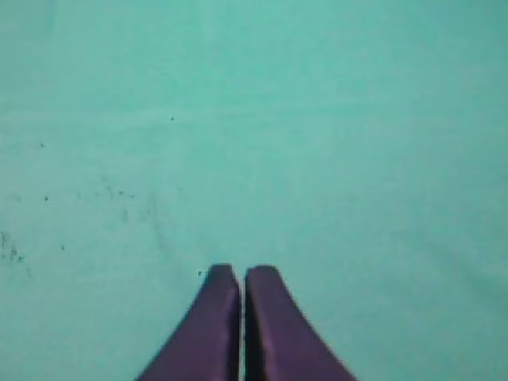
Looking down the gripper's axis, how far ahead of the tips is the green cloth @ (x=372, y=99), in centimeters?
25.5
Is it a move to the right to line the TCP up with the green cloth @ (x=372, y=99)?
Yep
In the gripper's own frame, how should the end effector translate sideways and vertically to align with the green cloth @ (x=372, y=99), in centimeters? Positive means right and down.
(9.1, 7.0)
